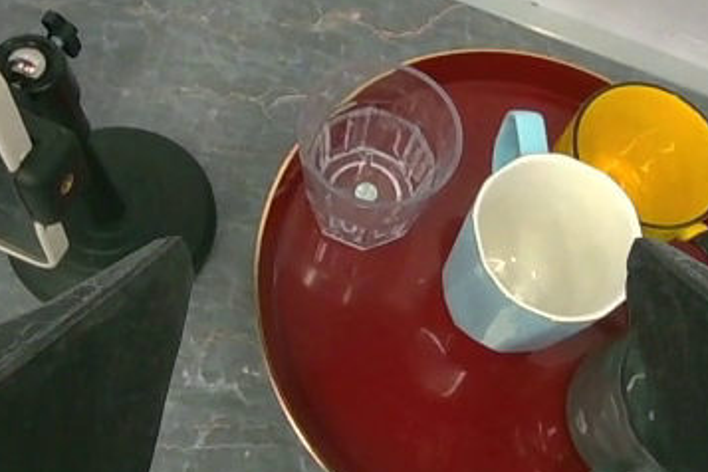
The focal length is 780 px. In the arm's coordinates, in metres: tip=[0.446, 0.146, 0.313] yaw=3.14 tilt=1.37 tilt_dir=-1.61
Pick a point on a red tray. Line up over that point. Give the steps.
Red tray: pixel (441, 429)
Where the gripper would land: (318, 453)
Error right in the image ≈ 0.067 m
Error up in the image ≈ 0.016 m
Image right, in the arm's axes = (cos(yaw), sin(yaw)) = (cos(3.14), sin(3.14)) = (-1.000, 0.002)
Image up, in the arm's axes = (-sin(yaw), cos(yaw)) = (-0.002, -1.000)
Move = error right * image right + error up * image up = 0.067 * (-1.000, 0.002) + 0.016 * (-0.002, -1.000) = (-0.067, -0.016) m
New position = tip + move = (0.446, 0.146) + (-0.067, -0.016) = (0.379, 0.130) m
Distance to move = sqrt((-0.067)^2 + (-0.016)^2) = 0.069 m
Lined up to begin with (within 0.02 m)? 0.069 >= 0.02, so no
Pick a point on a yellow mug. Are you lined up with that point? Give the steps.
Yellow mug: pixel (639, 131)
Where the gripper would land: (318, 453)
Error right in the image ≈ 0.175 m
Error up in the image ≈ 0.173 m
Image right, in the arm's axes = (cos(yaw), sin(yaw)) = (cos(3.14), sin(3.14)) = (-1.000, 0.002)
Image up, in the arm's axes = (-sin(yaw), cos(yaw)) = (-0.002, -1.000)
Move = error right * image right + error up * image up = 0.175 * (-1.000, 0.002) + 0.173 * (-0.002, -1.000) = (-0.175, -0.173) m
New position = tip + move = (0.446, 0.146) + (-0.175, -0.173) = (0.271, -0.027) m
Distance to move = sqrt((-0.175)^2 + (-0.173)^2) = 0.246 m
Lined up (within 0.02 m)? 0.246 >= 0.02, so no
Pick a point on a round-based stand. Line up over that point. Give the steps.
Round-based stand: pixel (157, 179)
Where the gripper would land: (318, 453)
Error right in the image ≈ -0.097 m
Error up in the image ≈ 0.146 m
Image right, in the arm's axes = (cos(yaw), sin(yaw)) = (cos(3.14), sin(3.14)) = (-1.000, 0.002)
Image up, in the arm's axes = (-sin(yaw), cos(yaw)) = (-0.002, -1.000)
Move = error right * image right + error up * image up = -0.097 * (-1.000, 0.002) + 0.146 * (-0.002, -1.000) = (0.097, -0.146) m
New position = tip + move = (0.446, 0.146) + (0.097, -0.146) = (0.543, 0.000) m
Distance to move = sqrt(0.097^2 + (-0.146)^2) = 0.175 m
Lined up to begin with (within 0.02 m)? 0.175 >= 0.02, so no
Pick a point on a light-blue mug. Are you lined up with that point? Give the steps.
Light-blue mug: pixel (536, 260)
Where the gripper would land: (318, 453)
Error right in the image ≈ 0.118 m
Error up in the image ≈ 0.104 m
Image right, in the arm's axes = (cos(yaw), sin(yaw)) = (cos(3.14), sin(3.14)) = (-1.000, 0.002)
Image up, in the arm's axes = (-sin(yaw), cos(yaw)) = (-0.002, -1.000)
Move = error right * image right + error up * image up = 0.118 * (-1.000, 0.002) + 0.104 * (-0.002, -1.000) = (-0.118, -0.104) m
New position = tip + move = (0.446, 0.146) + (-0.118, -0.104) = (0.328, 0.042) m
Distance to move = sqrt((-0.118)^2 + (-0.104)^2) = 0.157 m
Lined up (within 0.02 m)? 0.157 >= 0.02, so no
